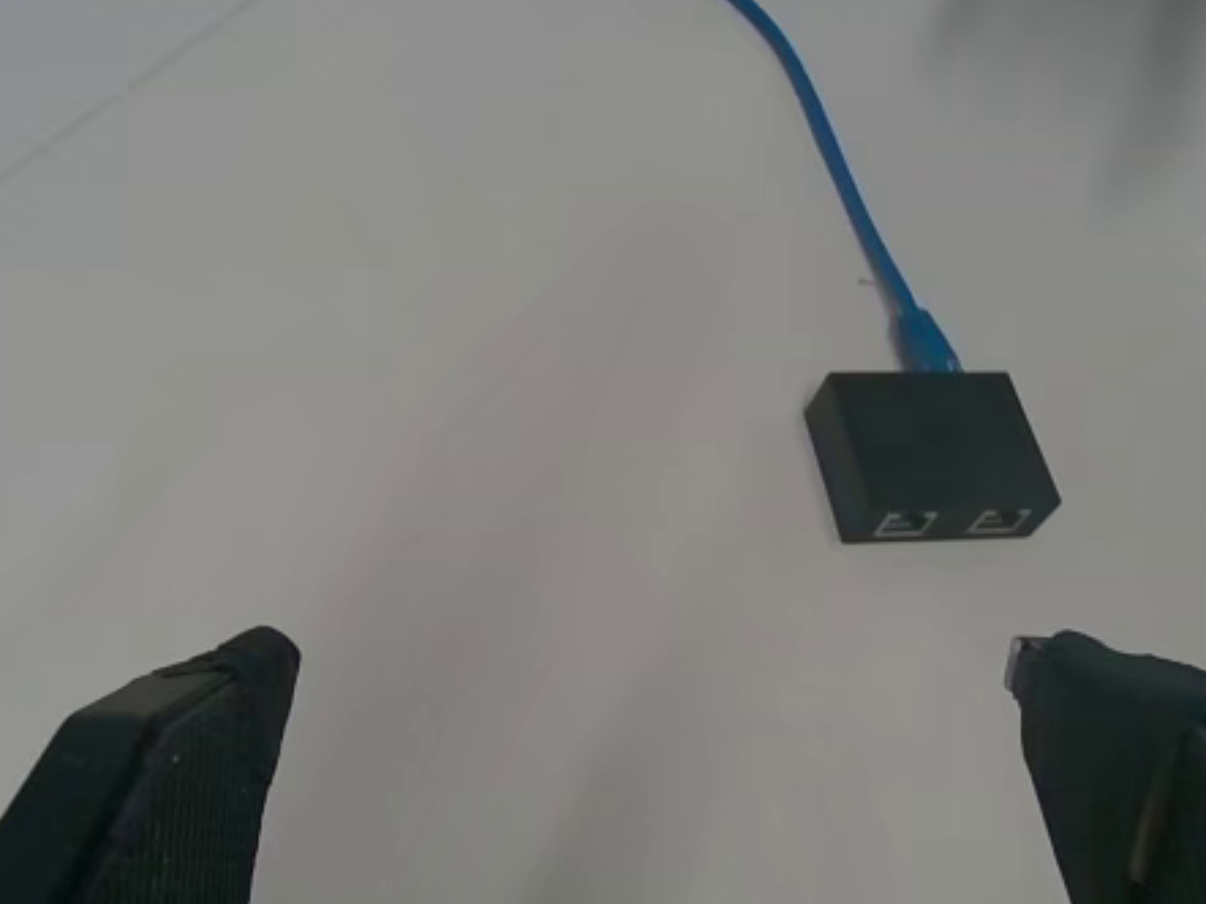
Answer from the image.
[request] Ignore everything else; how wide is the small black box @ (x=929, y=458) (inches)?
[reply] 2.2 inches
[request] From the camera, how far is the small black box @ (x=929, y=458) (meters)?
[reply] 0.261 meters
